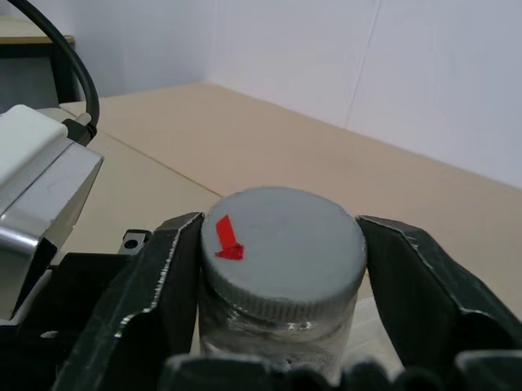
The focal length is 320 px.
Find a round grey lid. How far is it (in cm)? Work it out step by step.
Location: (285, 236)
Endpoints: (204, 254), (364, 254)
Span in pixels = 364 - 204 = 160 px
Actual span ~ 4.1 cm
Distance = focal length * actual span / span in pixels = 320 * 4.1 / 160 = 8.2 cm
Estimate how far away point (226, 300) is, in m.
0.076
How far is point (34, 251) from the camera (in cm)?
7.9
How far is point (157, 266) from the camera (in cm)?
6.6
